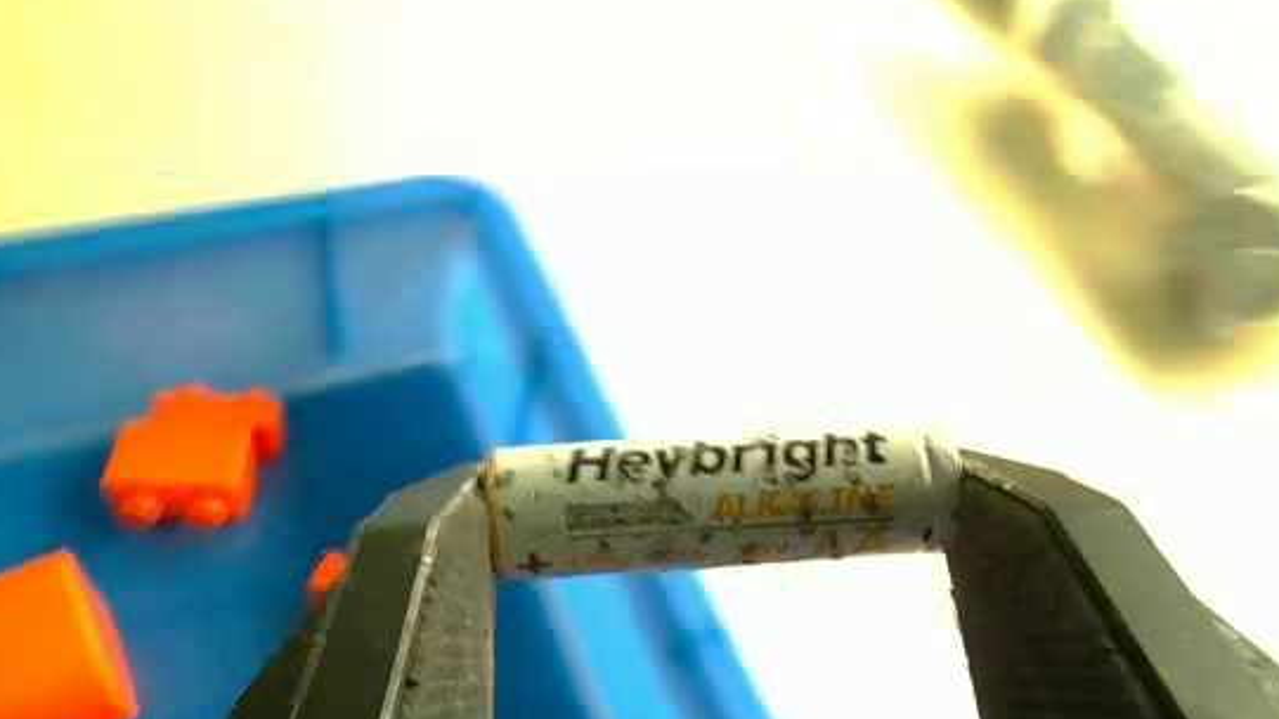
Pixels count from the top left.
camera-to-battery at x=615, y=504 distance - 3.7 in.
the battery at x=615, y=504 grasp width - 0.5 in.
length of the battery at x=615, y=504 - 1.8 in.
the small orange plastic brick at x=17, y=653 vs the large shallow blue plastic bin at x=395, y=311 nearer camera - The small orange plastic brick.
